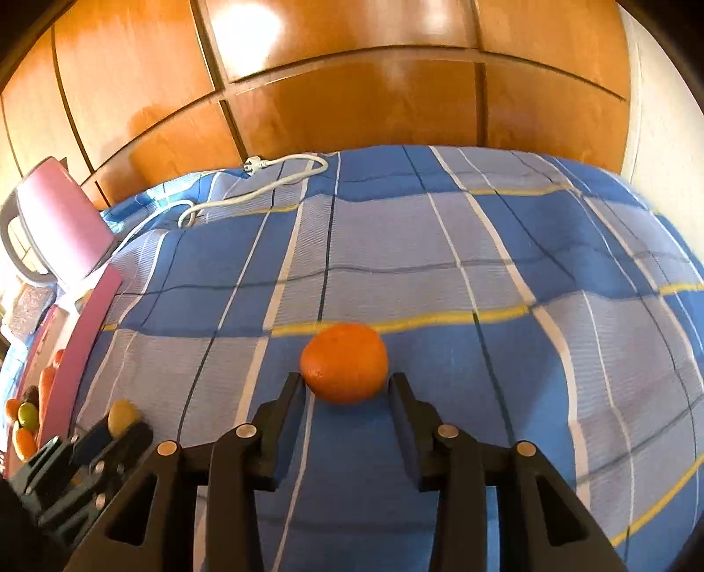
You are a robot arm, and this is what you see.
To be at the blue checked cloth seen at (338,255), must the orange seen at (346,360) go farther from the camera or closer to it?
Farther

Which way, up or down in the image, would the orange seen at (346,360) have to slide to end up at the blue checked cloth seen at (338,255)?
Up

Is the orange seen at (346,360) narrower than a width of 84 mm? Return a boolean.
True

